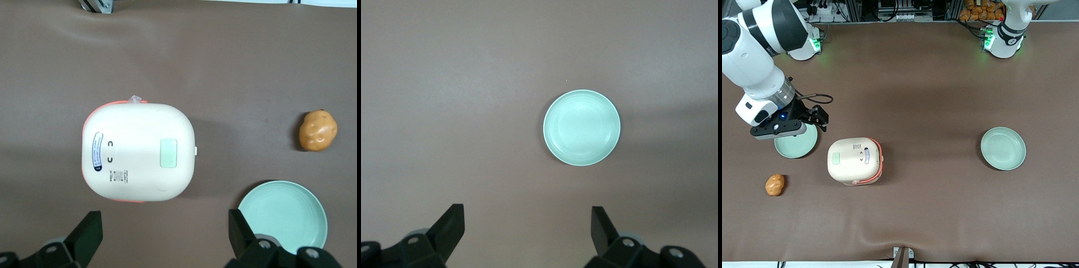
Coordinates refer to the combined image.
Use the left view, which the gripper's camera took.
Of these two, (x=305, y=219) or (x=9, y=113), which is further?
(x=9, y=113)

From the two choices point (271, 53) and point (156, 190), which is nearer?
point (156, 190)

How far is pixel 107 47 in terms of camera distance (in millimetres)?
542

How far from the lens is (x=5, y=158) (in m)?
0.552

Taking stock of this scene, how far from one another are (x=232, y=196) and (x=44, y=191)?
468 millimetres

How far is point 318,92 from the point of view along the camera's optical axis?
50.0 cm

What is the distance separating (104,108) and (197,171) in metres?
0.264

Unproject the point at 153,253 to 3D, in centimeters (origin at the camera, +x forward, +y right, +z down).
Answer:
(51.5, -6.7, 28.6)

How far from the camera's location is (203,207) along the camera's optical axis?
0.510 metres

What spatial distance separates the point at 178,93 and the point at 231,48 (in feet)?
0.559

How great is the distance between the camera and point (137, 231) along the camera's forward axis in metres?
0.520

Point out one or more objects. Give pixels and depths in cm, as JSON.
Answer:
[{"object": "plate", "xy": [284, 214], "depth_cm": 48.9}, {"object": "rice cooker", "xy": [139, 151], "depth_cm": 34.0}]

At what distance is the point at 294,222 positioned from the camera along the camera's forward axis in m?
0.488

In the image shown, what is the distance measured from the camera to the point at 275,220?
490 mm

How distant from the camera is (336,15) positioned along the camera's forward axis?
0.502 meters

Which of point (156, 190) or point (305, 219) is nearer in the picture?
point (156, 190)

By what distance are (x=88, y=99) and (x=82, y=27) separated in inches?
7.46

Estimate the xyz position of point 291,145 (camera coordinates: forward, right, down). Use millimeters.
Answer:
(500, 258, 26)
